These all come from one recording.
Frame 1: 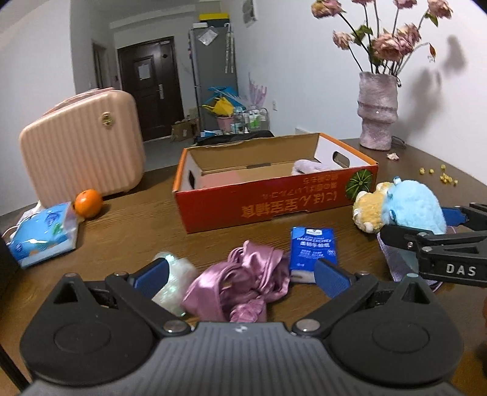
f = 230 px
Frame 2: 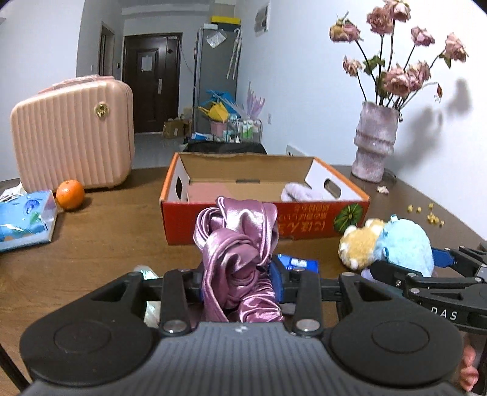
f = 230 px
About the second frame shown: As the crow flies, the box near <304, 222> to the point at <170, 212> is 7.6 in.
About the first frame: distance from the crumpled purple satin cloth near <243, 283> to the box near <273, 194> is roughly 6.5 in
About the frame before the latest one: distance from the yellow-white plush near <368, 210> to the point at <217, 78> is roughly 116.7 in
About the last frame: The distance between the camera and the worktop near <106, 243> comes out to 11.8 in.
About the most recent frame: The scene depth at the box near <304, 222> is 13.1 in.
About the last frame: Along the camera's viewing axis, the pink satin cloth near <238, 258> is 4.7 in out.
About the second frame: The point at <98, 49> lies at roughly 85.9 in from the camera.
